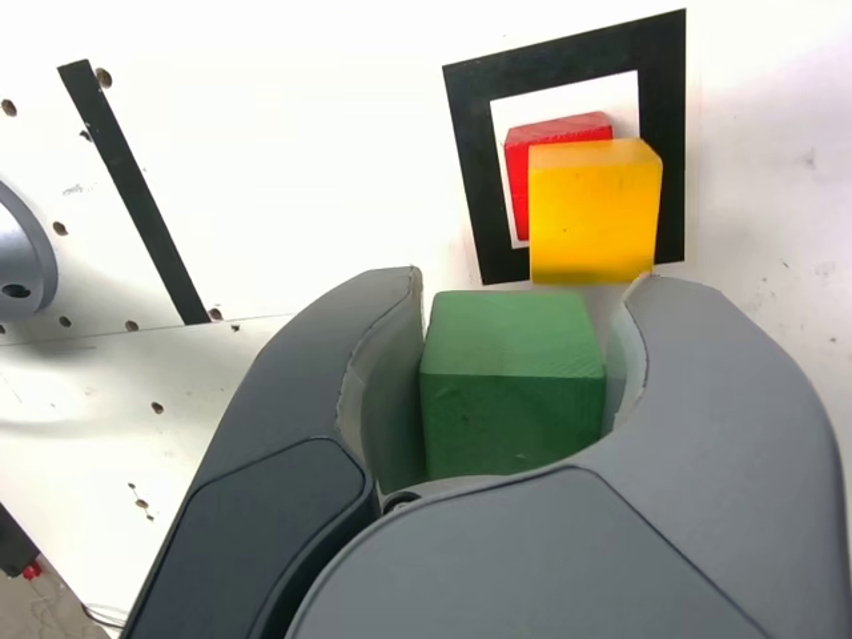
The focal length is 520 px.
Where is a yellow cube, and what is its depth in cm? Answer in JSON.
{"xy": [593, 189], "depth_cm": 15.8}
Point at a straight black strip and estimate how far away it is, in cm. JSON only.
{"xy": [77, 76], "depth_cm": 25.8}
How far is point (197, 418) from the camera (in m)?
0.362
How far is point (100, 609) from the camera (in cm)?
53.2
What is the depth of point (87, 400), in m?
0.375
